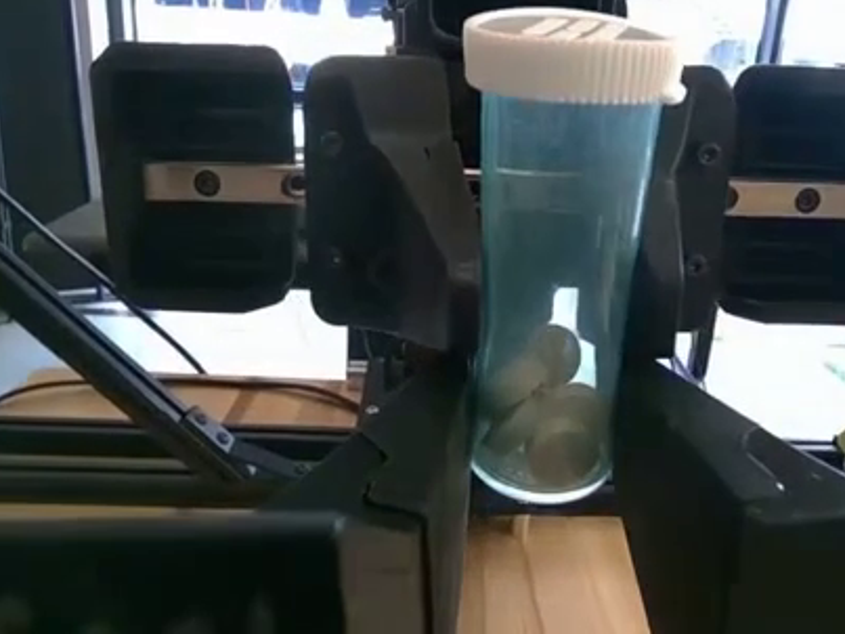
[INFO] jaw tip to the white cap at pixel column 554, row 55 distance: 0.05 metres.
